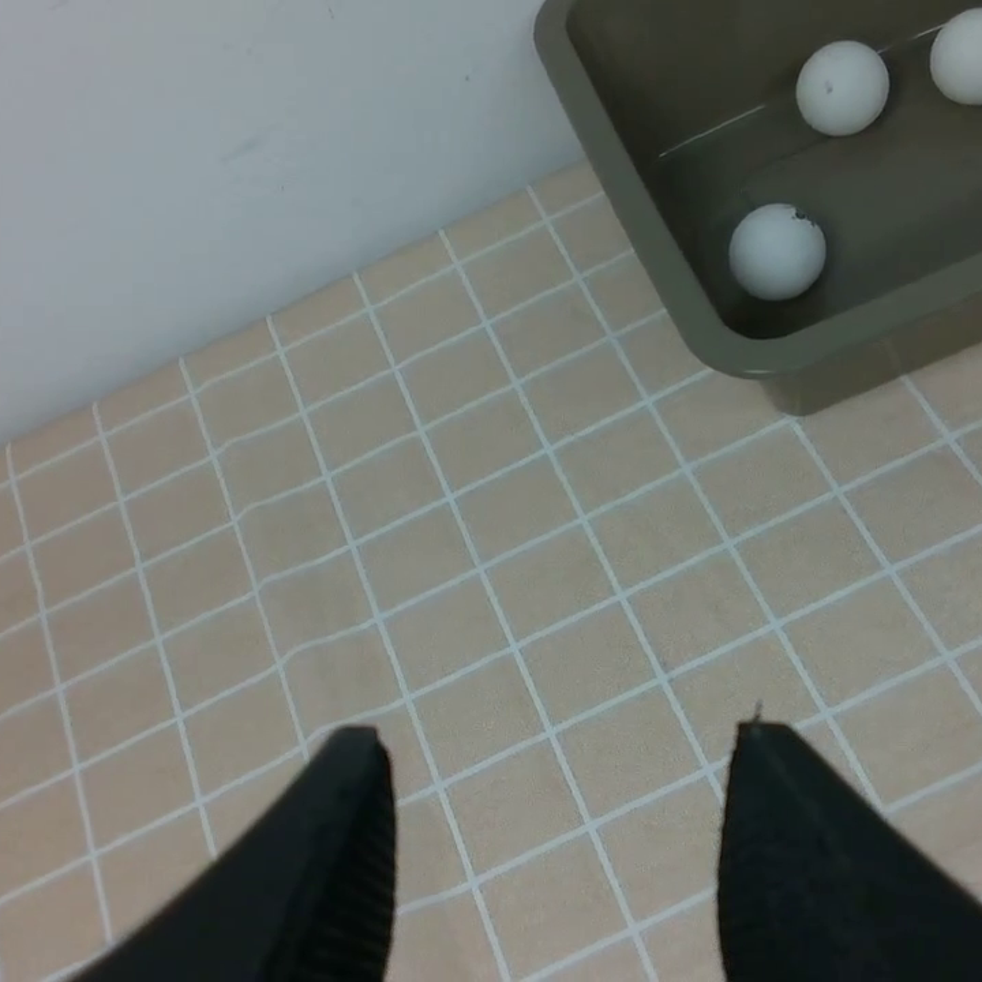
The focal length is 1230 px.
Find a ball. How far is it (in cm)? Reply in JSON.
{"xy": [776, 240], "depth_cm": 50.7}
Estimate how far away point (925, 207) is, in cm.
53.7
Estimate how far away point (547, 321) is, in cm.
56.6
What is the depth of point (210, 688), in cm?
52.0
